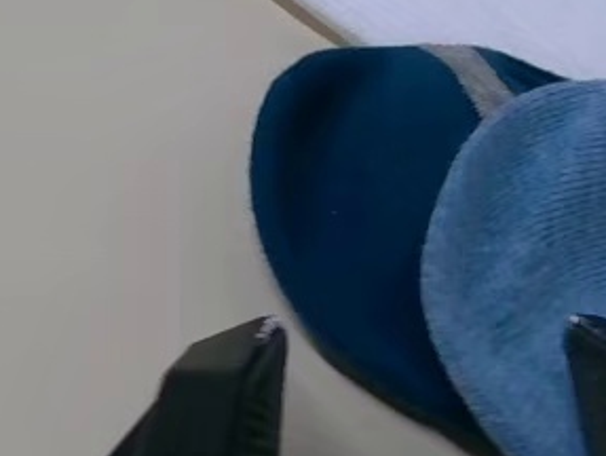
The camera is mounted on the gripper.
Is pixel (267, 28) or is pixel (254, 416) the farther one from the camera? -> That's pixel (267, 28).
Is pixel (455, 180) or is pixel (313, 216) the farther one from the camera? -> That's pixel (313, 216).
Please compute the straight-line distance between pixel (326, 328) and pixel (267, 28). -> Roughly 7.8 centimetres.
Could you estimate how far pixel (235, 273) is from the camera? -> 12.5 centimetres or so.
Depth reading at pixel (326, 328)? -> Estimated at 11.7 centimetres.
the depth at pixel (368, 419)? -> Somewhere near 11.3 centimetres.
I want to know how far pixel (455, 180) is from pixel (368, 419). -> Around 3.5 centimetres.
